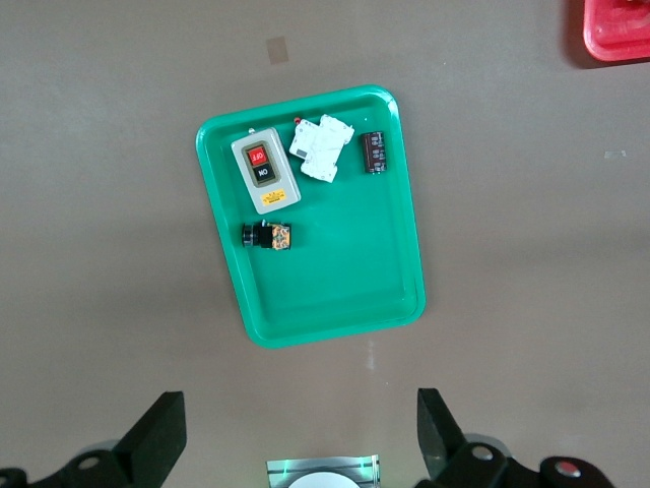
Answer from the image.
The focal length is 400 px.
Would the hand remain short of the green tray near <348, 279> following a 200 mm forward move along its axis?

yep

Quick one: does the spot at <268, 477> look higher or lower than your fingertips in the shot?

lower

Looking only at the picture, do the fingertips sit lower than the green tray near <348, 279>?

yep

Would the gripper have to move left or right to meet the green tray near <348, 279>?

right

